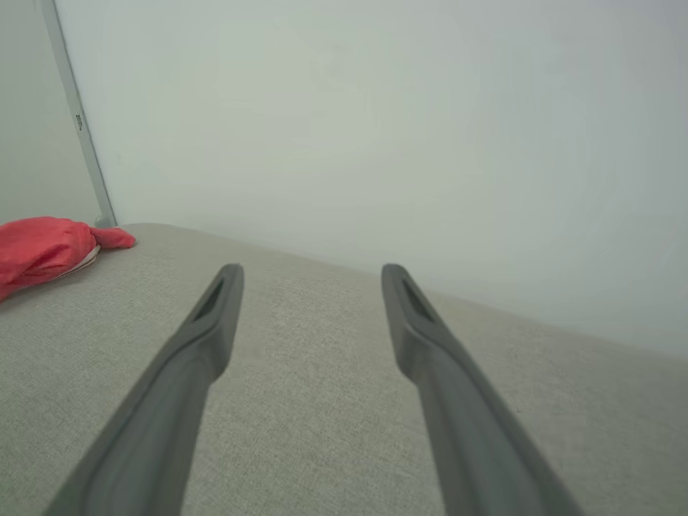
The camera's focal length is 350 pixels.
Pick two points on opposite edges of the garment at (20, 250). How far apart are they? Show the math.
Real size ≈ 8.4 cm
Edge pixels: (8, 223), (35, 284)
Size in the image = √((35 − 8)² + (284 − 223)²) = 67 px
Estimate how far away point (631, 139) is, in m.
0.395
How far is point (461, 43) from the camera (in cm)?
44.2
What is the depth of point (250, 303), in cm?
40.1
